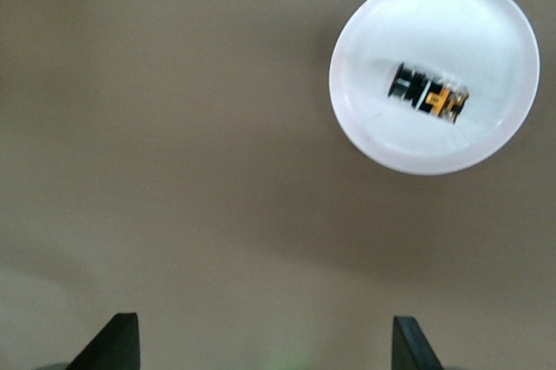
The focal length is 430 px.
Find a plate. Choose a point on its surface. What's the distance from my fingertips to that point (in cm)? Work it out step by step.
Where the fingertips would meet: at (269, 327), depth ≈ 16.4 cm
Plate: at (385, 134), depth ≈ 43.7 cm
Ahead = object depth − fingertip depth = 43.7 − 16.4 = 27.3 cm
Right of the fingertips ≈ 9.9 cm
Down from the fingertips ≈ -9.5 cm
Total distance = √(ahead² + right² + down²) = √(27.3² + 9.9² + (-9.5)²) = 30.6 cm
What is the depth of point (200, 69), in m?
0.460
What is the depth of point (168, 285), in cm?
59.8
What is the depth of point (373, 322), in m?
0.541
